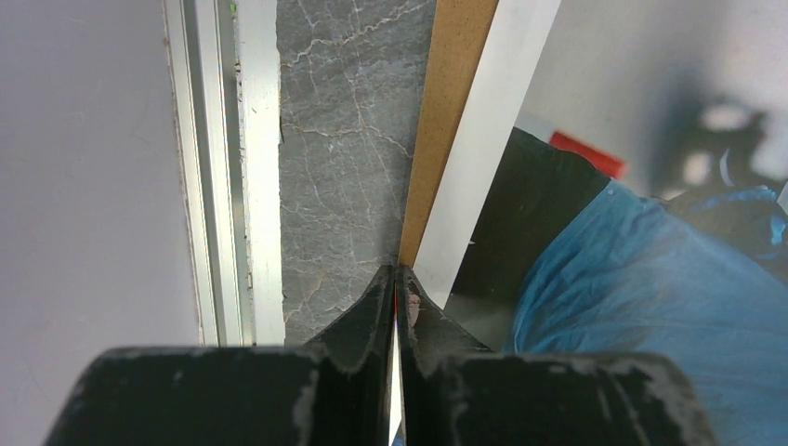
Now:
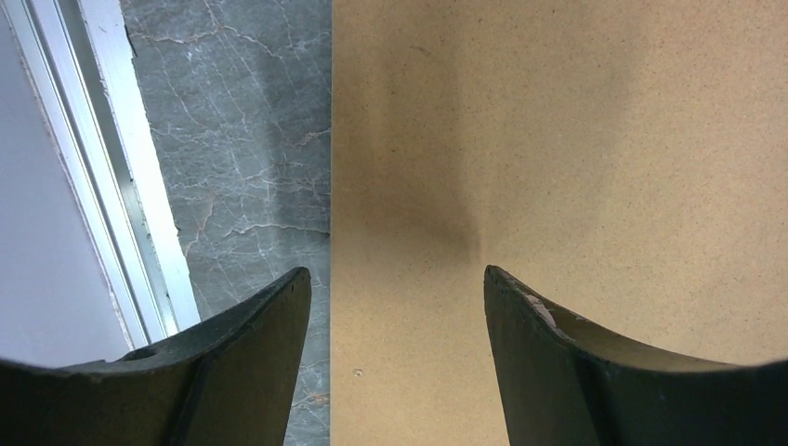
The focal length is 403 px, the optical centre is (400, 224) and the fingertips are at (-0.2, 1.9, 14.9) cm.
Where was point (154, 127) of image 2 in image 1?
[284, 204]
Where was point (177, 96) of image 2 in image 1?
[311, 180]
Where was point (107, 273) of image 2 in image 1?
[200, 310]
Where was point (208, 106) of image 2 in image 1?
[338, 193]
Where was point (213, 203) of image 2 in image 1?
[322, 279]
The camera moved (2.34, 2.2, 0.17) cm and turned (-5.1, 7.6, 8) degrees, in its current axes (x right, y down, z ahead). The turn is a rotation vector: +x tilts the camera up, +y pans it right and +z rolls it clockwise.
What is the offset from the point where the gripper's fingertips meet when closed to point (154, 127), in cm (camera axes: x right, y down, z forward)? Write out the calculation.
In image 1: (284, 204)
Lens distortion: small
Corrected for the turn = (284, 204) rotated by (5.1, -7.6, -8) degrees = (218, 187)
Shift in x = 218 - 154 = 64 px
Pixels from centre = 218 - 400 = -182 px
Depth = (focal length * move right - pixels from centre * move ahead) / shift = (403 * 2.34 - (-182) * 0.17) / 64 = (943.02 - (-30.94)) / 64 = 973.96 / 64 = 15.2 cm
Right of the camera = (x - centre x) * depth / focal length = (154 - 400) * 15.2 / 403 = -9.3 cm
Down from the camera = (y - centre y) * depth / focal length = (127 - 224) * 15.2 / 403 = -3.7 cm
Offset = (right, down, depth) - fingertips = (-9.3, -3.7, 15.2) - (-0.2, 1.9, 14.9) = (-9.1, -5.6, 0.3) cm
If I closed now, would that point be between the fingertips? no
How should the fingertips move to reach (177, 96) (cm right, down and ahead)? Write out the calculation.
In image 1: (311, 180)
Lens distortion: small
Corrected for the turn = (311, 180) rotated by (5.1, -7.6, -8) degrees = (243, 158)
Shift in x = 243 - 177 = 66 px
Pixels from centre = 243 - 400 = -157 px
Depth = (focal length * move right - pixels from centre * move ahead) / shift = (403 * 2.34 - (-157) * 0.17) / 66 = (943.02 - (-26.69)) / 66 = 969.71 / 66 = 14.7 cm
Right of the camera = (x - centre x) * depth / focal length = (177 - 400) * 14.7 / 403 = -8.1 cm
Down from the camera = (y - centre y) * depth / focal length = (96 - 224) * 14.7 / 403 = -4.7 cm
Offset = (right, down, depth) - fingertips = (-8.1, -4.7, 14.7) - (-0.2, 1.9, 14.9) = (-7.9, -6.6, -0.2) cm
If I closed now, would that point be between the fingertips? no
